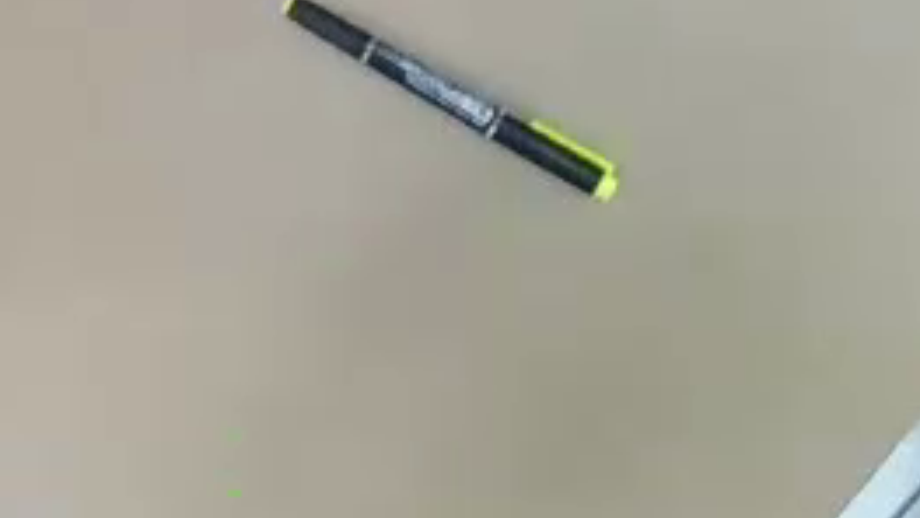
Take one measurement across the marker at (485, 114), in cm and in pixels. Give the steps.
Physical span ≈ 13.5 cm
Opposite edges: (287, 1), (618, 189)
Span in the image = √((618 - 287)² + (189 - 1)²) = 381 px
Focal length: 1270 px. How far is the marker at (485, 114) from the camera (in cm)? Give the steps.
Depth = focal length · physical span / span in the image = 1270 · 13.5 / 381 = 45.0 cm
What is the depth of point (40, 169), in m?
0.451
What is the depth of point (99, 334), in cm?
46.2
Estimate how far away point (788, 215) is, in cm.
46.0
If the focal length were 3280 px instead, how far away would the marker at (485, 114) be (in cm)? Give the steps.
Depth = focal length · physical span / span in the image = 3280 · 13.5 / 381 = 116.2 cm
